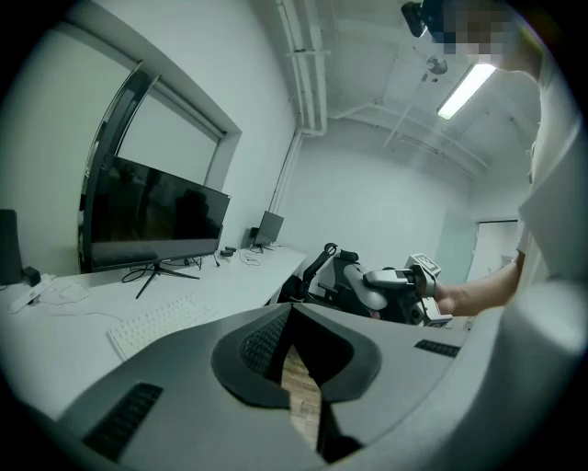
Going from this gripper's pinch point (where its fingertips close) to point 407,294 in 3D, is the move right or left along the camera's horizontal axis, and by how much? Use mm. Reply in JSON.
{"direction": "right", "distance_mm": 204}

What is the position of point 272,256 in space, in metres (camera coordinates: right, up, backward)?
(-0.205, -0.224, -1.513)

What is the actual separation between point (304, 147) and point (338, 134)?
0.645 m

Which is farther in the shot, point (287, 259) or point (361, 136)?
point (361, 136)

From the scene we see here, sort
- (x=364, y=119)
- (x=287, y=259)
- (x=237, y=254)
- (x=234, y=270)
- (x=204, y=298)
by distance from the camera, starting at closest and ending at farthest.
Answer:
1. (x=204, y=298)
2. (x=234, y=270)
3. (x=237, y=254)
4. (x=287, y=259)
5. (x=364, y=119)

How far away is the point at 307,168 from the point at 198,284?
215.9cm

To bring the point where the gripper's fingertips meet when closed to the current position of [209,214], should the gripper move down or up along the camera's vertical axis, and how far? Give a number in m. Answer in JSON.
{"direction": "up", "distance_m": 0.157}

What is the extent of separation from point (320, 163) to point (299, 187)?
531mm

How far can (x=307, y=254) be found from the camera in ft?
7.229

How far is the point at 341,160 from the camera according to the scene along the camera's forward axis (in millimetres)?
2034

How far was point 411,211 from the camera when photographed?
73.68 inches

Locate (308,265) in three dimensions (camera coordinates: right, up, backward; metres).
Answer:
(0.275, -0.475, -2.196)

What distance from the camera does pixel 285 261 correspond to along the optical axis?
4.780 feet

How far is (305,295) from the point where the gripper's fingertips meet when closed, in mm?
1664

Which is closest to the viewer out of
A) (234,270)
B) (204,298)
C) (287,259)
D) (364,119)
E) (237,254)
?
(204,298)

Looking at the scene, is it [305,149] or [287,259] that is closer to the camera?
[287,259]

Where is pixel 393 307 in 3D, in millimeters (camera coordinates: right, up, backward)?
(187, -131, -204)

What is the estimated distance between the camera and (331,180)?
2.079 m

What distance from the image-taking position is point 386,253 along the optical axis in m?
1.980

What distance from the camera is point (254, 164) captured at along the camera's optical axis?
124.2 cm

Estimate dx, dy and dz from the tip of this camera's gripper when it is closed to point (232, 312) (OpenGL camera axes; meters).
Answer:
(-0.243, -0.257, -0.391)

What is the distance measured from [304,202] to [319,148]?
97.2cm

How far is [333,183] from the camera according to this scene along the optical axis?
2.074 m

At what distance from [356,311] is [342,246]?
1.005m

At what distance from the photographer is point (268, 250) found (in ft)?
5.484

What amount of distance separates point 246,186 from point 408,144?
112.35 inches

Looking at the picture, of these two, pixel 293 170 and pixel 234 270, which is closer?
pixel 234 270
